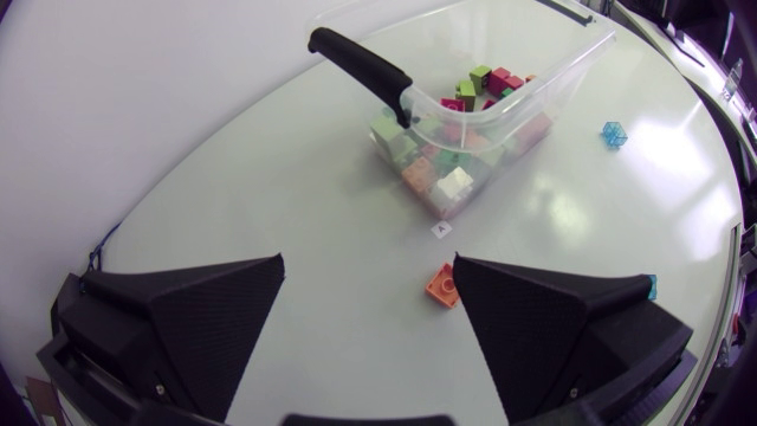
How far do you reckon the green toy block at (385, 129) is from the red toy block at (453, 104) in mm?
~122 millimetres.

